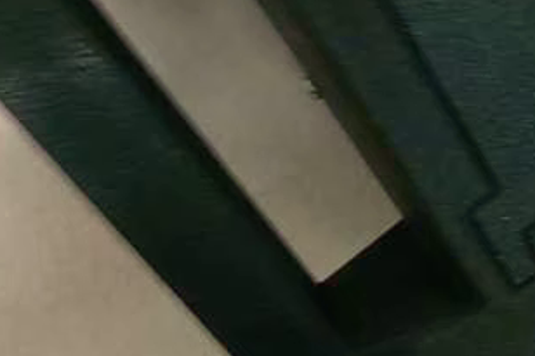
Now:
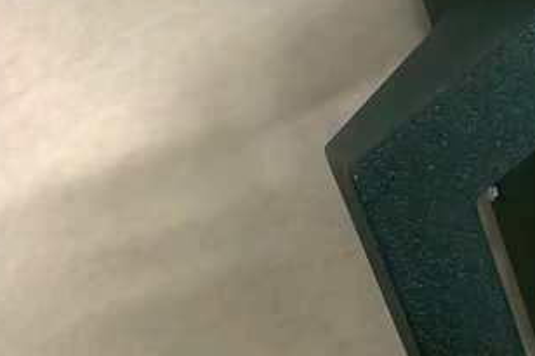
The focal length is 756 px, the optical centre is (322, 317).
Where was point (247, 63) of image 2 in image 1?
out of view
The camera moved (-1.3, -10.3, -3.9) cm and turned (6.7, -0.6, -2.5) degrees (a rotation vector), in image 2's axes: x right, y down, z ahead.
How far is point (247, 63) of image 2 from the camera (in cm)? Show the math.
Same point in image 1: out of view, so can't triangulate
Depth ≈ 17.9 cm
